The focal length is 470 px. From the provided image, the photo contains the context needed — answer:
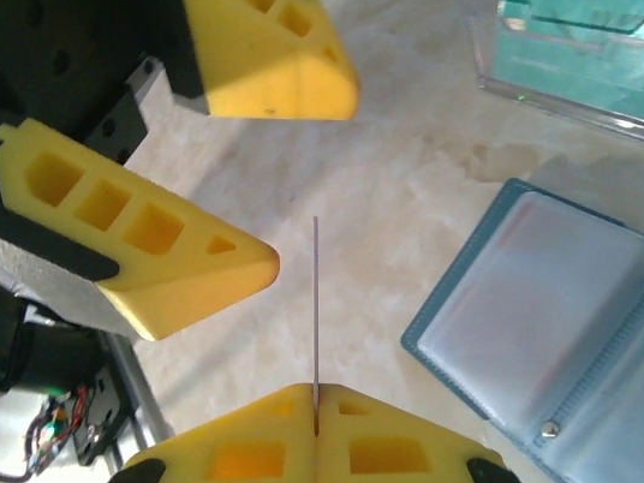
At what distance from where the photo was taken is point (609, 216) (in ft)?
0.690

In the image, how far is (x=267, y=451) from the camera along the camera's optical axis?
2.82 inches

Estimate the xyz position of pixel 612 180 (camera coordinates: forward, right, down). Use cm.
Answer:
(21.6, 13.2, -2.8)

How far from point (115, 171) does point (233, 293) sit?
0.039 meters

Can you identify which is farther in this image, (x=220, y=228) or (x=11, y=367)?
(x=11, y=367)

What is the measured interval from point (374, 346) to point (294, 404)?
7.45 inches

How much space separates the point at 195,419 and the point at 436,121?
10.33 inches

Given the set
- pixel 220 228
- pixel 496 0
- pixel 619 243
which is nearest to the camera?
pixel 220 228

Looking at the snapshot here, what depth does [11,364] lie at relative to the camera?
382mm

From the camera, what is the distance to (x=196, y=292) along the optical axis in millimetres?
106

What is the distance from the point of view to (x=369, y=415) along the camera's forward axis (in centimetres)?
7.7

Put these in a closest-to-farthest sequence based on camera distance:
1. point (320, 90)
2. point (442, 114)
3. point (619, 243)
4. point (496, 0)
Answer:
point (320, 90), point (619, 243), point (496, 0), point (442, 114)

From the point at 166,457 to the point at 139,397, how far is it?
0.363 meters

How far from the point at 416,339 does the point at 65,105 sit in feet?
0.615

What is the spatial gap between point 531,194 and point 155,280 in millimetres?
192

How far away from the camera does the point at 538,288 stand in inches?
8.28

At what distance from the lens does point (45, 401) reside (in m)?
0.501

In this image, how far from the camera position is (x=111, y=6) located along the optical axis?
13.8 centimetres

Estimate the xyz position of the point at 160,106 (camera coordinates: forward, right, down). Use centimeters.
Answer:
(58.1, -20.2, -16.9)

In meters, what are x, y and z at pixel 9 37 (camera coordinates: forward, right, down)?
(0.110, -0.075, -0.049)

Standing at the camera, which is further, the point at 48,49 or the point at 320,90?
the point at 320,90

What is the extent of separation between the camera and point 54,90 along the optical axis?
0.425 feet
